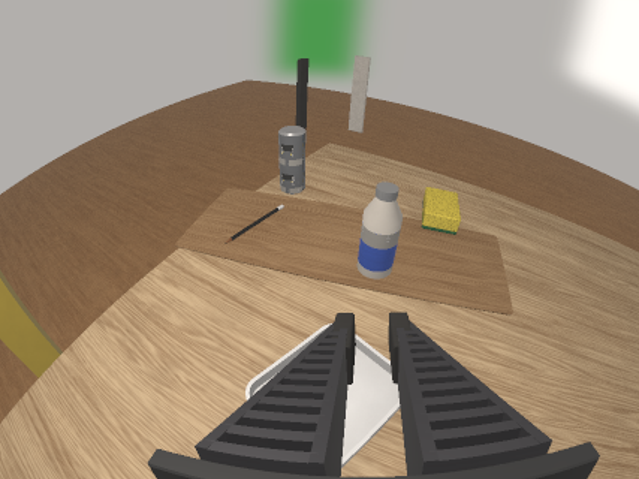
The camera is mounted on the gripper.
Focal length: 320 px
the depth at the sponge @ (440, 211)?
=> 0.560 m
how far apart the bottle @ (380, 232) and the can @ (292, 159)
=> 0.274 m
How far back from the lens is pixel (32, 295)?
=> 1.504 m
Tell me the distance from the camera to pixel (117, 268).
=> 1.724 m
